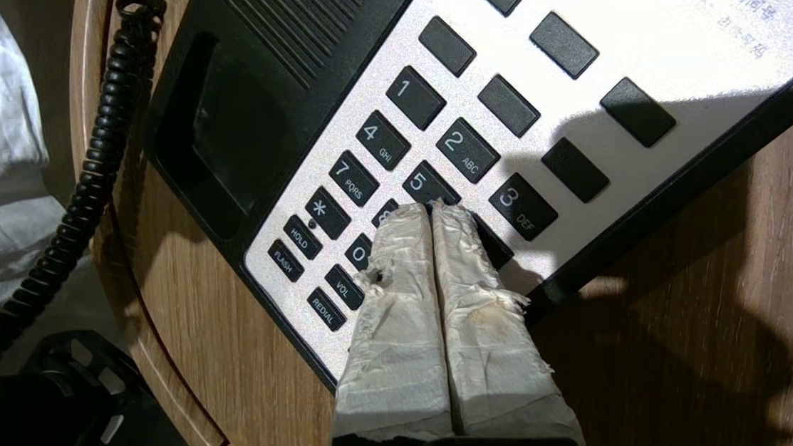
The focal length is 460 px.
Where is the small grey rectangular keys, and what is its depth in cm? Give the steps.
Location: (387, 142)
Edges: (370, 153), (395, 128)
Apparent size = sqrt((395 - 370)**2 + (153 - 128)**2) = 35 px
True size ~ 1.1 cm
Distance = focal length * true size / apparent size = 460 * 1.1 / 35 = 14.5 cm
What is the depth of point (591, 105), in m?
0.107
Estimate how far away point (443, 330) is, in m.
0.088
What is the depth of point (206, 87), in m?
0.182
